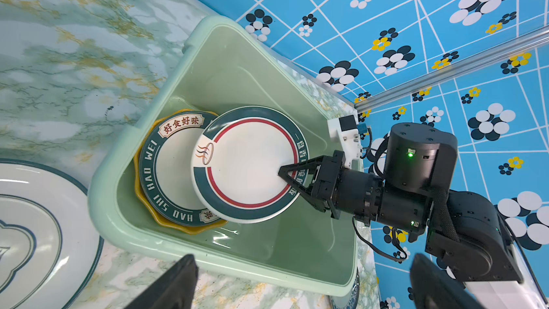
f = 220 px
[request] Estimate how far from the lens the blue-white plate located at (x=251, y=140) is.
A: 13.6 in
B: 9.6 in
C: 6.8 in
D: 19.3 in
[reply] A
[request] fingertips to the yellow scalloped plate located at (x=190, y=230), forward component along the gripper's axis only?
A: 22.4 in
B: 12.9 in
C: 7.4 in
D: 38.9 in
[reply] C
[request] Would you need to slide right to line up with the blue-white plate located at (x=251, y=140)?
A: No
B: Yes
[reply] A
[request] Left or right of the claw is the yellow scalloped plate located at (x=190, y=230)?
A: left
B: right
[reply] A
